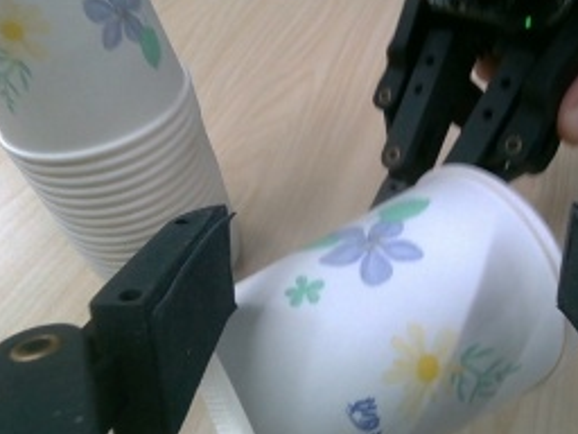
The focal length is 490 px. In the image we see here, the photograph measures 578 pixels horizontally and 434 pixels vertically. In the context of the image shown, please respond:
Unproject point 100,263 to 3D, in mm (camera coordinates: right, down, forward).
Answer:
(-79, 20, 219)

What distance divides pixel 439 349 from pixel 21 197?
0.288 metres

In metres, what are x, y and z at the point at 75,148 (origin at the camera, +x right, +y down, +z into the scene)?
(-0.070, -0.023, 0.171)

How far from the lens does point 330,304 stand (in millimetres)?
108

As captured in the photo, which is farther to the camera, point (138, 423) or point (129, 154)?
point (129, 154)

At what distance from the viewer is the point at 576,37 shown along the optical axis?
0.124 m

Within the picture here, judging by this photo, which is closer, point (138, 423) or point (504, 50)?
point (138, 423)

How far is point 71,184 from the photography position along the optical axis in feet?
0.594

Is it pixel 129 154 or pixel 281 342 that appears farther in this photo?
pixel 129 154

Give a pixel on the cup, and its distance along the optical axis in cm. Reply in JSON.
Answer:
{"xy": [378, 272], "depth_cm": 10.4}

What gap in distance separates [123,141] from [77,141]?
14 mm

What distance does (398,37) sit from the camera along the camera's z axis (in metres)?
0.165

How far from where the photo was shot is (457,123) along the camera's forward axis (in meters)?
0.178

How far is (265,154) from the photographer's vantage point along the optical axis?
320 millimetres

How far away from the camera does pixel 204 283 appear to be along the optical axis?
3.32 inches

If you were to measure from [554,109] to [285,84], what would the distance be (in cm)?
26.4

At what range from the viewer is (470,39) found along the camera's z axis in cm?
15.7

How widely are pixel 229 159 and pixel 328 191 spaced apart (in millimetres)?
71
